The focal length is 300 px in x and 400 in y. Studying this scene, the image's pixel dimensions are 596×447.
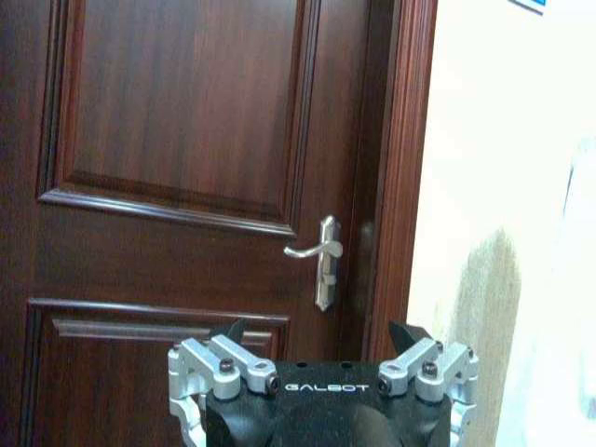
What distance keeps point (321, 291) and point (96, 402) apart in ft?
1.364

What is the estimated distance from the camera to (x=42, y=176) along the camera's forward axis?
18.60 inches

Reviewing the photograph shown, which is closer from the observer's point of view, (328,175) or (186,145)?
(186,145)

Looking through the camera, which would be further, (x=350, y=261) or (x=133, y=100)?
(x=350, y=261)

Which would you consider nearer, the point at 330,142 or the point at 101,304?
the point at 101,304

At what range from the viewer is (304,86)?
58.4cm

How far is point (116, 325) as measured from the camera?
19.84 inches

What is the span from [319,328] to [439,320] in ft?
0.750

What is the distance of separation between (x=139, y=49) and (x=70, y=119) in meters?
0.140

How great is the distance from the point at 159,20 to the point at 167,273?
328mm

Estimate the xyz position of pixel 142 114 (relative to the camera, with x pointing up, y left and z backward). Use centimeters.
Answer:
(14.6, 27.5, -51.2)

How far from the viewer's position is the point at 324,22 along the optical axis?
23.25 inches

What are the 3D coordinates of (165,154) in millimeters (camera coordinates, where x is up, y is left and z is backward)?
(96, 241, -522)

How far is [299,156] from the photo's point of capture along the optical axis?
1.911 ft

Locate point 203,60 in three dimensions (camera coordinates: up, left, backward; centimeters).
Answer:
(22.5, 17.8, -53.4)

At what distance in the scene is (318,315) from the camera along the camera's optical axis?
593mm

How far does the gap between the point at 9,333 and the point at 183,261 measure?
271mm

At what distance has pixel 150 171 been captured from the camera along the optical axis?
51.6 centimetres

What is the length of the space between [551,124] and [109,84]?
0.850 meters

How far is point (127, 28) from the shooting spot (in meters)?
0.503

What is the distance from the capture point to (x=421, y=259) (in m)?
0.559
